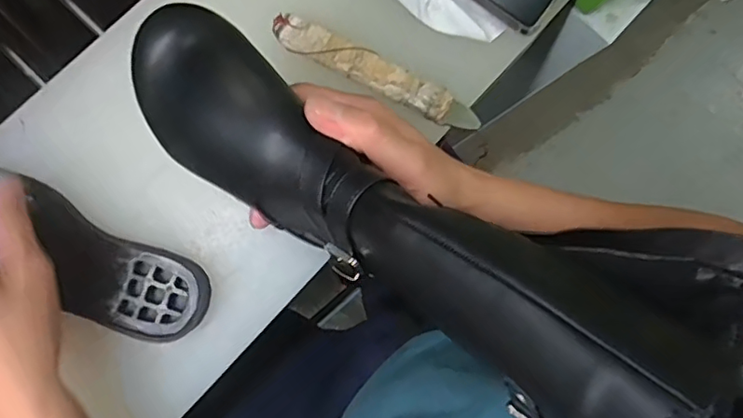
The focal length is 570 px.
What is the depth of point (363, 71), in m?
0.421
